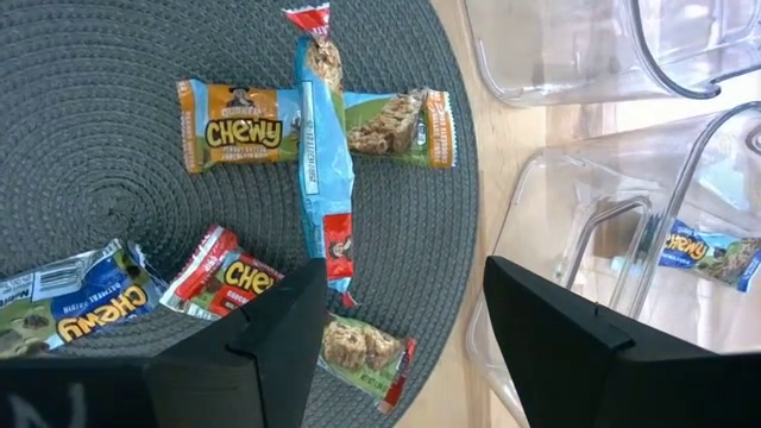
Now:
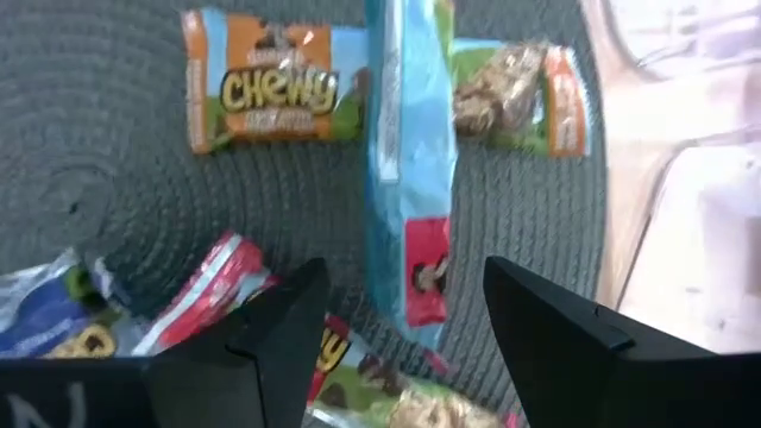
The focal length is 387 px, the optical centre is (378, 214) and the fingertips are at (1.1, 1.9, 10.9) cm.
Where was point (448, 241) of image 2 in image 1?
[350, 228]
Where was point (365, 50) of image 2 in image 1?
[298, 107]
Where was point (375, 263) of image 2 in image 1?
[308, 241]
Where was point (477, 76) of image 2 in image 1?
[375, 118]
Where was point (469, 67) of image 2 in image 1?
[369, 113]
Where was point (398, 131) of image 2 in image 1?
[315, 166]
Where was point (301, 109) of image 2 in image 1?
[259, 145]
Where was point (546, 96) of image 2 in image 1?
[427, 127]
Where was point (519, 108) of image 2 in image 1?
[405, 137]
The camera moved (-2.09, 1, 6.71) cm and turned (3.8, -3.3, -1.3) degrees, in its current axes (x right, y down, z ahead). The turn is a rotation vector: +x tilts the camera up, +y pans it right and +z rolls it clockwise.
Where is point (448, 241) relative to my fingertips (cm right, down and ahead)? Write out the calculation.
Same point in image 1: (350, 228)
Lens distortion: small
Corrected for the turn = (350, 228) rotated by (-3.8, 3.3, 1.3) degrees = (372, 253)
Parallax in x = 372 - 448 = -76 px
Pixels from centre = 372 - 378 = -6 px
Depth = (focal length * move right - pixels from centre * move ahead) / parallax = (387 * (-2.09) - (-6) * 6.71) / (-76) = (-808.83 - (-40.26)) / (-76) = -768.57 / (-76) = 10.1 cm
Right of the camera = (x - centre x) * depth / focal length = (448 - 378) * 10.1 / 387 = 1.8 cm
Down from the camera = (y - centre y) * depth / focal length = (241 - 214) * 10.1 / 387 = 0.7 cm
From the fingertips = (right, down, depth) - fingertips = (1.8, 0.7, 10.1) - (1.1, 1.9, 10.9) = (0.7, -1.2, -0.8) cm
Would the fingertips close on that exact spot? maybe
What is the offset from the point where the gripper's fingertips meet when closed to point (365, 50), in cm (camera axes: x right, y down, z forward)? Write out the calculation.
Same point in image 1: (298, 107)
Lens distortion: small
Corrected for the turn = (298, 107) rotated by (-3.8, 3.3, 1.3) degrees = (324, 134)
Parallax in y = 134 - 50 = 84 px
Pixels from centre = 134 - 214 = -80 px
Depth = (focal length * move down - pixels from centre * move ahead) / parallax = (387 * 1 - (-80) * 6.71) / 84 = (387 - (-536.8)) / 84 = 923.8 / 84 = 11.0 cm
Right of the camera = (x - centre x) * depth / focal length = (365 - 378) * 11.0 / 387 = -0.4 cm
Down from the camera = (y - centre y) * depth / focal length = (50 - 214) * 11.0 / 387 = -4.7 cm
From the fingertips = (right, down, depth) - fingertips = (-0.4, -4.7, 11.0) - (1.1, 1.9, 10.9) = (-1.5, -6.6, 0.1) cm
Would the fingertips close on that exact spot? no
